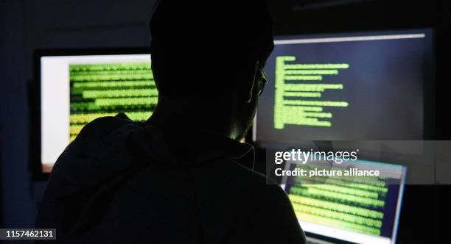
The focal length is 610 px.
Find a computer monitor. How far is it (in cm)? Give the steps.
Pixel: (347, 87)
Edges: (260, 100), (432, 73)
Size in the image = sqrt((432 - 260)^2 + (100 - 73)^2) = 174 px
Real size: about 50.0 cm
Distance from the camera = focal length * real size / size in the image = 610 * 50.0 / 174 = 175.3 cm
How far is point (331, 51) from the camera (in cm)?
177.6
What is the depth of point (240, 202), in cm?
114.0
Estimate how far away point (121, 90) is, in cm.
195.4
